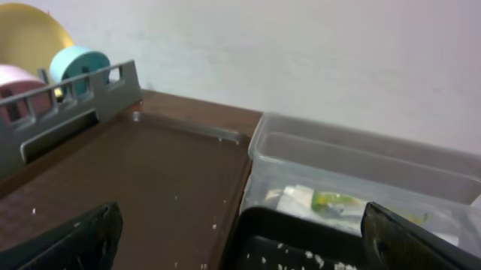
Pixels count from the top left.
**Question:** find the forward offset of the brown tray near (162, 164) from the fingertips along the gripper's axis
Give it in centimetres. Leave out the unit.
**Answer:** 26.6

**Question:** Must the end effector translate rightward to align with the brown tray? Write 1 for yes and 0 for no.
**Answer:** 0

